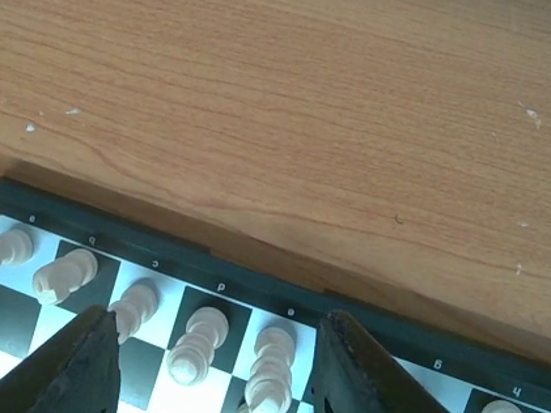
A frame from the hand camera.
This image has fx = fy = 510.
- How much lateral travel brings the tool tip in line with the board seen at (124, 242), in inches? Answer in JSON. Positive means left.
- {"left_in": 1.8}
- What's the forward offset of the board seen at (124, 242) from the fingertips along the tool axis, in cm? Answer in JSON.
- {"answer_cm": 12.2}
